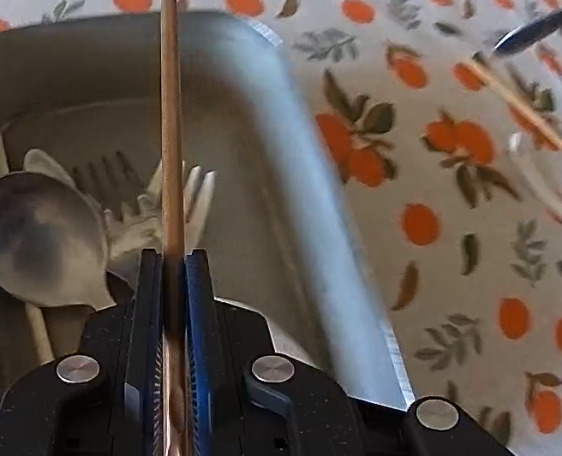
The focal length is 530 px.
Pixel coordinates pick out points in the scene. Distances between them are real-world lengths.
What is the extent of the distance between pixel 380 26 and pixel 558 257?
168mm

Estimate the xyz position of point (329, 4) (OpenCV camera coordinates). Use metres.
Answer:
(0.032, -0.129, 0.290)

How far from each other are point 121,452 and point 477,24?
0.347 meters

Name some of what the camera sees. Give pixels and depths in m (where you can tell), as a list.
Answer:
- metal tray (313, 135): 0.180 m
- brown chopstick (171, 101)

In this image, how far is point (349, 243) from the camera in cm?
16.9

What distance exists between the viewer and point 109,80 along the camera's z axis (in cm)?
20.4

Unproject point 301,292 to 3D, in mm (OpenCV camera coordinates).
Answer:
(8, 26, 211)

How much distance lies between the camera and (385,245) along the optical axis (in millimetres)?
234

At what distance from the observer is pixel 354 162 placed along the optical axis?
0.809 feet

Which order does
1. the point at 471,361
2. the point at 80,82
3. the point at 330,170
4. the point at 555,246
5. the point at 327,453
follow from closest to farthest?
the point at 327,453 → the point at 330,170 → the point at 80,82 → the point at 471,361 → the point at 555,246

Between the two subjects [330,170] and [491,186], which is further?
[491,186]

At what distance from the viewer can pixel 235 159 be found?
227mm

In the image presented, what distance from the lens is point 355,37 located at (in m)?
0.284

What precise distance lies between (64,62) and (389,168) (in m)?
0.156

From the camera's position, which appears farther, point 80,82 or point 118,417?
point 80,82

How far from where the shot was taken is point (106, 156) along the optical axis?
0.683 ft

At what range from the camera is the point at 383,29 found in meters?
0.293

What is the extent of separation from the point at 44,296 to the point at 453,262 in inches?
6.96
